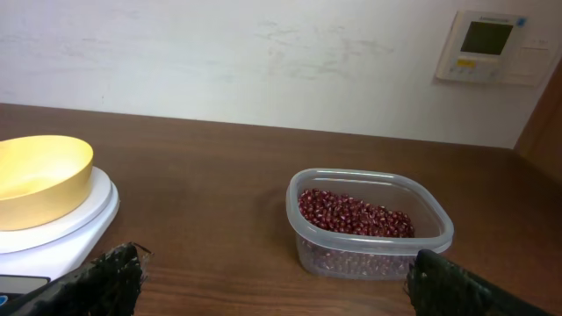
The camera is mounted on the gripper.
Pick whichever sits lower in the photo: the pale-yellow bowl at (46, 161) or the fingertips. In the photo, the fingertips appear lower than the pale-yellow bowl at (46, 161).
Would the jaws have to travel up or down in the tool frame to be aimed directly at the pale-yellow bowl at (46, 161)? It's down in the gripper's frame.
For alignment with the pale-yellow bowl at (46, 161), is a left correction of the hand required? Yes
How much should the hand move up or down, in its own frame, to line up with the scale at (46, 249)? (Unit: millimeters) It's 117 mm down in the gripper's frame.
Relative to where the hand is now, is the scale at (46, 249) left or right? Confirmed: left.
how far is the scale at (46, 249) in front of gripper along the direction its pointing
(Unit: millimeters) 131 mm ahead.
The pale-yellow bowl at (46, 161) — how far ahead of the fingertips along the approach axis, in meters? Around 0.22 m to go.
